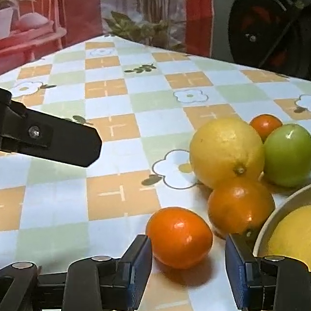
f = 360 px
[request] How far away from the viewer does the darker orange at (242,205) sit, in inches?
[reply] 8.7 inches
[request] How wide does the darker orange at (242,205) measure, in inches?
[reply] 1.7 inches
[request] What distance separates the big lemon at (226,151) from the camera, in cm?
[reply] 24.9 centimeters
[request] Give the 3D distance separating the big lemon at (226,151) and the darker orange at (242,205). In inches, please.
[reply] 1.8 inches
